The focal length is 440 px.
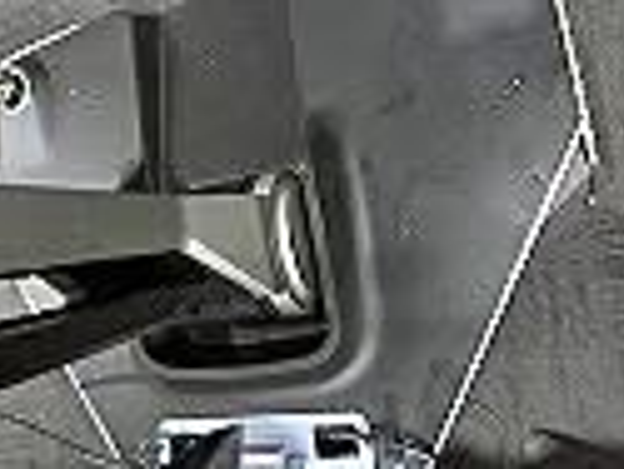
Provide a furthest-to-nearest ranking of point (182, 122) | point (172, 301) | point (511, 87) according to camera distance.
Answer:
point (182, 122) → point (511, 87) → point (172, 301)

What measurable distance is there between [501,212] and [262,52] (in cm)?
30.4

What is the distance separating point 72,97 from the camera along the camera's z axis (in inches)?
20.46

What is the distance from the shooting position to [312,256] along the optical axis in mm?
375

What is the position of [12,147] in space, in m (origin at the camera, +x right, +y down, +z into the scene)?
(-0.370, -0.108, 0.542)

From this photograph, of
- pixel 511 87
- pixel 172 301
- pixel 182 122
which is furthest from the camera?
pixel 182 122

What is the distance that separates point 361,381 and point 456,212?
172 mm

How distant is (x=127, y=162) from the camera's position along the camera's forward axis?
0.49 metres

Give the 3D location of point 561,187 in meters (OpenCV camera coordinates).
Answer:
(0.202, -0.038, 0.350)

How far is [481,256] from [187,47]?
16.07 inches

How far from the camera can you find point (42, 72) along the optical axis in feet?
1.76

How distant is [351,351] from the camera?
1.288 ft

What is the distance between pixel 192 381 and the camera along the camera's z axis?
1.460 ft

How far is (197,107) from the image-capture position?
49.9 centimetres

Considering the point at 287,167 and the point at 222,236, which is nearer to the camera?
the point at 222,236

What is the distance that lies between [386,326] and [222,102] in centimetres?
30.2

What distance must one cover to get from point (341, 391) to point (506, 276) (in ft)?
0.58

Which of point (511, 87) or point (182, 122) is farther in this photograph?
point (182, 122)

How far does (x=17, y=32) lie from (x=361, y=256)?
906 millimetres

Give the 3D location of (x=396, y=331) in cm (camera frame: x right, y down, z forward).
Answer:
(7.5, 8.6, 38.2)

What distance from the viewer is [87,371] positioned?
1.599 ft

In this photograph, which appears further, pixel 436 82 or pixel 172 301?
pixel 436 82

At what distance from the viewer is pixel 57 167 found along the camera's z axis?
1.697ft
